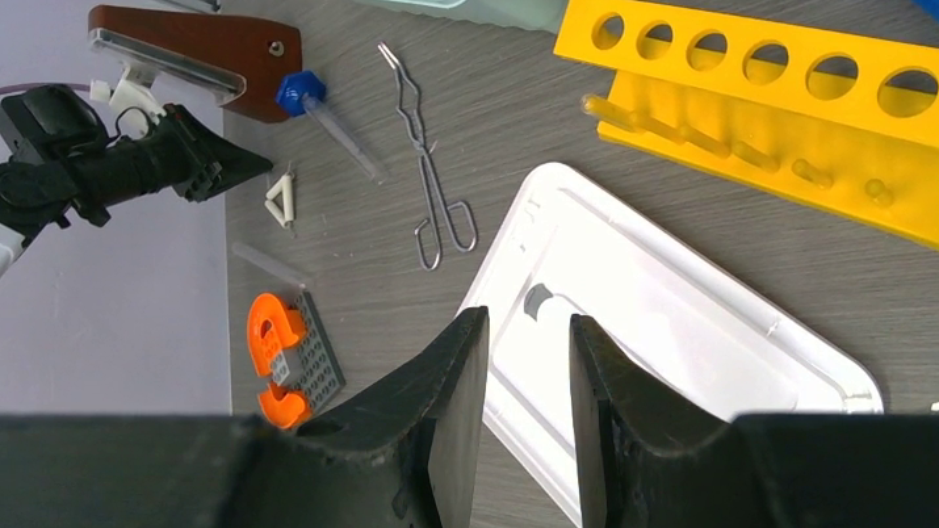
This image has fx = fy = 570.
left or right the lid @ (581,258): right
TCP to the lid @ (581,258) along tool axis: 19.7cm
